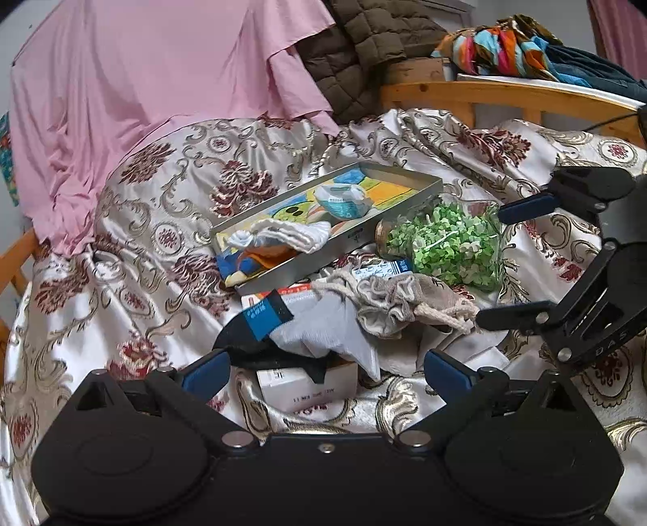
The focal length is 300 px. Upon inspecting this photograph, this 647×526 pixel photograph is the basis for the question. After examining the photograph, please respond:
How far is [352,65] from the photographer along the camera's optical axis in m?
0.774

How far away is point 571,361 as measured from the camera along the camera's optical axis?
0.348ft

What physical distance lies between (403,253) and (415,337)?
0.139 meters

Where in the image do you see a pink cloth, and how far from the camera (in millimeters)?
[142, 101], 752 millimeters

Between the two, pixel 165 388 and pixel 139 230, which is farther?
pixel 139 230

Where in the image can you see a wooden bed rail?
(506,97)

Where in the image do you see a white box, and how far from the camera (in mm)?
(307, 387), 215 mm

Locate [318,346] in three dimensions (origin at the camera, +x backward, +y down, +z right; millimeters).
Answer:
(-185, 42, -5)

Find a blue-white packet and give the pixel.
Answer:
[344, 200]

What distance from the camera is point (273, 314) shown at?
0.707 ft

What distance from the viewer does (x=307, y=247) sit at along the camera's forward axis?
0.346 meters

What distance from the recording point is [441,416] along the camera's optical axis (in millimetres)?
68

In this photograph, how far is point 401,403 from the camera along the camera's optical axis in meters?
0.209

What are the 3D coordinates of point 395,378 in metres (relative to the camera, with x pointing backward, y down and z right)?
(-0.224, 0.078, 0.054)

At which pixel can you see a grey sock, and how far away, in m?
(324, 328), 0.191 m

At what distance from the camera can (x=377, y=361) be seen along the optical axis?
0.664 ft

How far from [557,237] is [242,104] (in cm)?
107.1

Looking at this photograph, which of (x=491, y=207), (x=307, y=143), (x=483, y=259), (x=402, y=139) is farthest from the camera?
(x=307, y=143)

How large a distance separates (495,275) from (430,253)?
0.082 metres

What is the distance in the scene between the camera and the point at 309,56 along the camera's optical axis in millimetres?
781

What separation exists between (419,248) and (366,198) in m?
0.116

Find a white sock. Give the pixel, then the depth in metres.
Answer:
(283, 239), 0.351 metres

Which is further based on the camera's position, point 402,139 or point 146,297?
point 402,139
